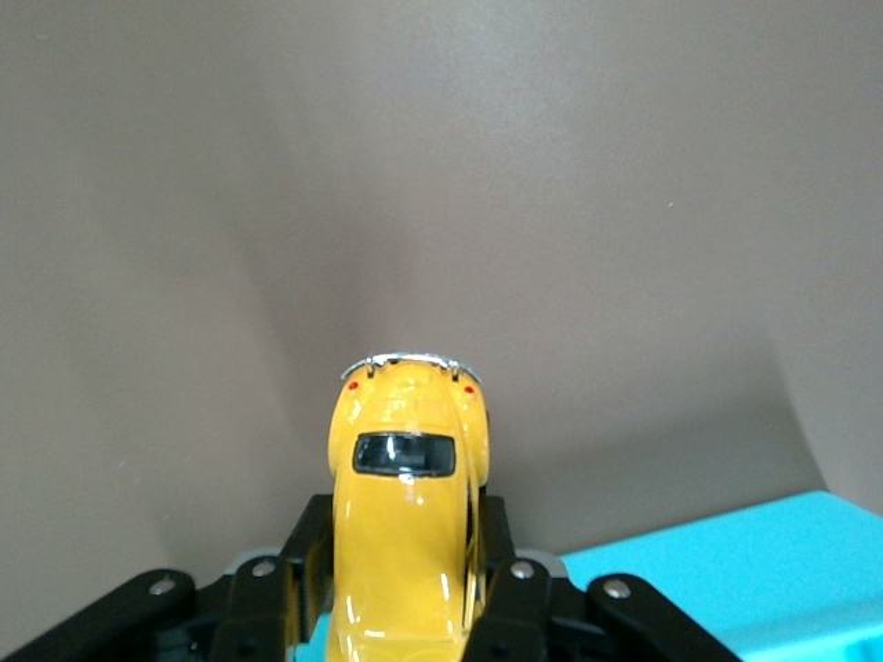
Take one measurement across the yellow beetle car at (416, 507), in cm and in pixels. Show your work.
True span ≈ 3.6 cm
Endpoints: (332, 507), (476, 508)
Span in pixels = √((476 - 332)² + (508 - 507)²) = 144 px
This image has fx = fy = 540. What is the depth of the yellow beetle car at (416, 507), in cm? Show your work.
Distance = focal length · true span / span in pixels = 540 · 3.6 / 144 = 13.5 cm
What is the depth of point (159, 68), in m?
0.252
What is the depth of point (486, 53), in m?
0.247
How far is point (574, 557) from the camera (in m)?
0.269
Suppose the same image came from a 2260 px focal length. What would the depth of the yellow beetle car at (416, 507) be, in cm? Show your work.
Distance = focal length · true span / span in pixels = 2260 · 3.6 / 144 = 56.5 cm
